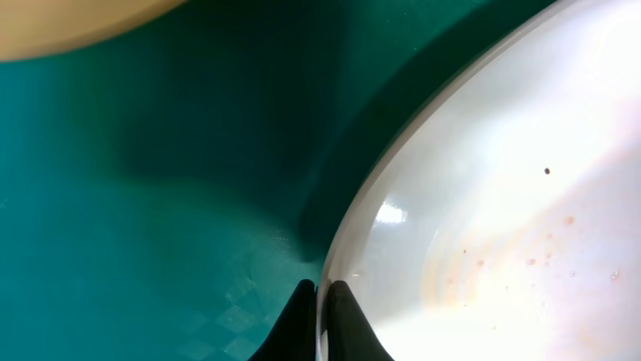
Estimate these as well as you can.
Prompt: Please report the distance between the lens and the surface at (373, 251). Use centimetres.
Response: Approximately 10 centimetres.

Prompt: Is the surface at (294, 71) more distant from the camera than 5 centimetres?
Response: Yes.

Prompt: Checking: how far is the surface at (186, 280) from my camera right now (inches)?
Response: Approximately 4 inches.

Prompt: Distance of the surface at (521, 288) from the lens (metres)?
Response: Approximately 0.11 metres.

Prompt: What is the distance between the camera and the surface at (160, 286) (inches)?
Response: Approximately 4 inches.

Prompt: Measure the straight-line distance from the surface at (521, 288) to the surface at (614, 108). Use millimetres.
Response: Approximately 64 millimetres.

